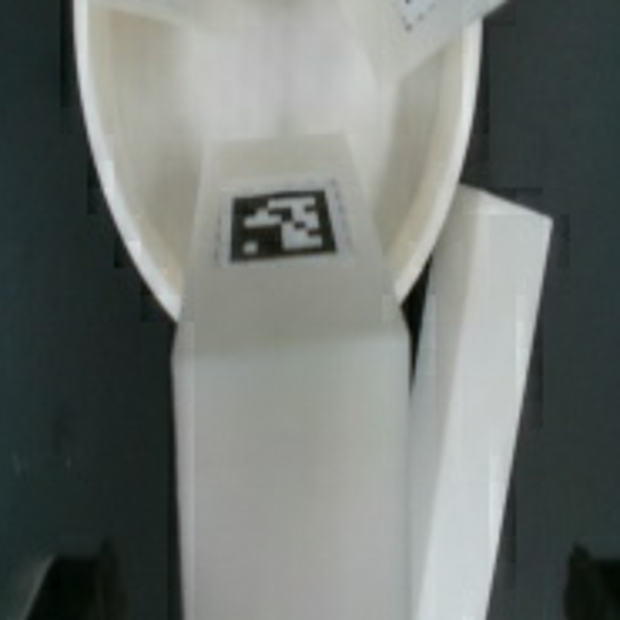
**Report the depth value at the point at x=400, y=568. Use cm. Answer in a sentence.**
Relative to the camera, the point at x=400, y=568 sits at a depth of 8.1 cm.

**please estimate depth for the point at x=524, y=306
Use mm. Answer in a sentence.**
The range from the camera to the point at x=524, y=306 is 147 mm.

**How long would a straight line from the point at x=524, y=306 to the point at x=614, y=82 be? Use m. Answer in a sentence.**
The point at x=524, y=306 and the point at x=614, y=82 sit about 0.063 m from each other.

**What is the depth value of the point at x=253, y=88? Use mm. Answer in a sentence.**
The point at x=253, y=88 lies at roughly 152 mm from the camera.

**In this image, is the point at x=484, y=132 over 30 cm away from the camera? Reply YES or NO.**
NO.

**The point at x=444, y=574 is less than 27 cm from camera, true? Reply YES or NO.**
YES.

